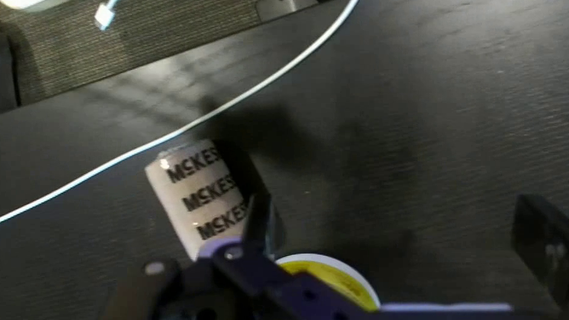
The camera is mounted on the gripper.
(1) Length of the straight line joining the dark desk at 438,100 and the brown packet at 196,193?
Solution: The distance is about 0.176 m.
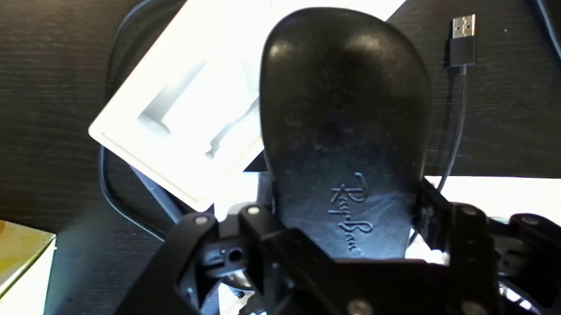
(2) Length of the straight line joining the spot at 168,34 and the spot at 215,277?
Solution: The distance is about 0.146 m.
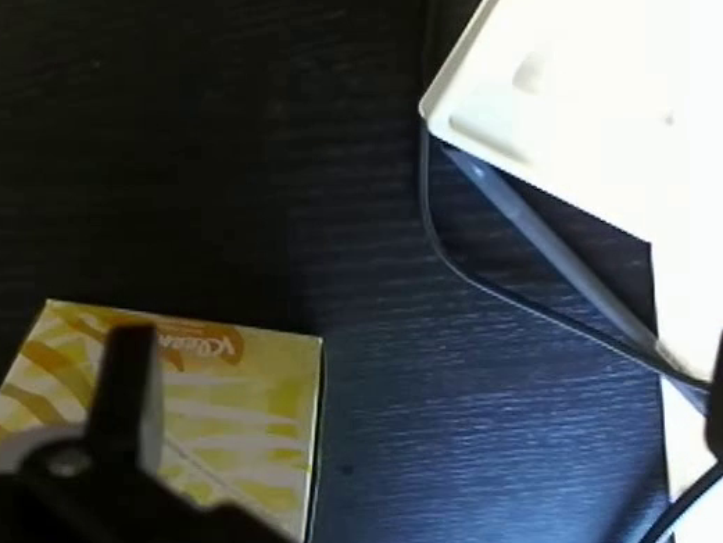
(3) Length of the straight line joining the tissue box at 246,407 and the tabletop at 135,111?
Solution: The distance is about 0.114 m.
